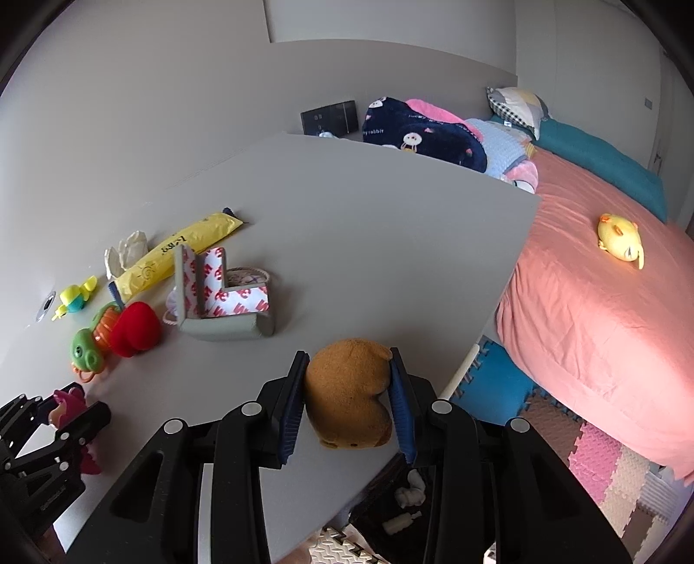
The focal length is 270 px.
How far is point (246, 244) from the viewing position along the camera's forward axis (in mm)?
224

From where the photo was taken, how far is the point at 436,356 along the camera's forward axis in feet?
0.455

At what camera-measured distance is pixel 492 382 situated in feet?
2.690

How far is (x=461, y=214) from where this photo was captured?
225 millimetres

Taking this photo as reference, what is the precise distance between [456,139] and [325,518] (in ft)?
1.952

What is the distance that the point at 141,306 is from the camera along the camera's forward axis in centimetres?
15.8

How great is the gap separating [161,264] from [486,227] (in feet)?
0.947

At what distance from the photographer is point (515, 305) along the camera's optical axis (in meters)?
0.644

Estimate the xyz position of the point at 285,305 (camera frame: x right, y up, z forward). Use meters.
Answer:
(-0.040, -0.008, 0.173)

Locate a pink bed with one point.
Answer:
(607, 326)

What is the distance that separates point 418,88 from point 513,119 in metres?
0.942

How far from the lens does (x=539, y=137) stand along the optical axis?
1.097 m

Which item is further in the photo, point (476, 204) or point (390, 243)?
point (476, 204)

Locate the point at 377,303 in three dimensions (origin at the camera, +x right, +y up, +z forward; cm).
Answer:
(1.9, -0.7, 16.7)

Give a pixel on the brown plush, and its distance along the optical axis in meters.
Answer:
(347, 391), 0.092 meters

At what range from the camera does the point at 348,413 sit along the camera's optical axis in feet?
0.294

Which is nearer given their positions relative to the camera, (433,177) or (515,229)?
(515,229)

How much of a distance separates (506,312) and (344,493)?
750 millimetres

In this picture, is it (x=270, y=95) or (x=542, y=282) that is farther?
(x=542, y=282)

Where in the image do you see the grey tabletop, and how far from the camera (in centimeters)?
(369, 217), 23.1 centimeters
